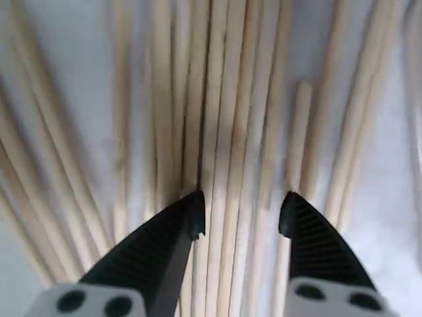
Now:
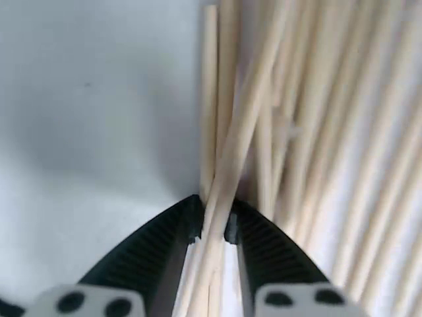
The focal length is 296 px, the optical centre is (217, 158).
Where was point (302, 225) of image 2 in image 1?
[211, 266]
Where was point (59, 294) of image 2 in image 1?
on the gripper
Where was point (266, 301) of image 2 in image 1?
on the gripper
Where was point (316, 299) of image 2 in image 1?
on the gripper
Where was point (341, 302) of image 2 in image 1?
on the gripper
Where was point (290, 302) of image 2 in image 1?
on the gripper
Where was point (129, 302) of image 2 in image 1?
on the gripper
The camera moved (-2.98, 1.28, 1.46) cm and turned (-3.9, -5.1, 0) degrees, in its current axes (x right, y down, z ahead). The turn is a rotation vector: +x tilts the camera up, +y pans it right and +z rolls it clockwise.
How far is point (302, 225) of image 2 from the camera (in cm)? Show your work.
Same point in image 1: (211, 266)
Lens distortion: small
Corrected for the turn = (211, 266) rotated by (3.9, 5.1, 0) degrees = (237, 244)
Parallax in x = 237 - 302 = -65 px
Pixels from centre = 237 - 217 = 20 px
Depth = (focal length * move right - pixels from centre * move ahead) / parallax = (296 * (-2.98) - 20 * 1.46) / (-65) = (-882.08 - 29.2) / (-65) = -911.28 / (-65) = 14.0 cm
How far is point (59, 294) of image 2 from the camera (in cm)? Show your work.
Same point in image 1: it moves with the camera, so can't triangulate
Depth by eye: about 7.5 cm
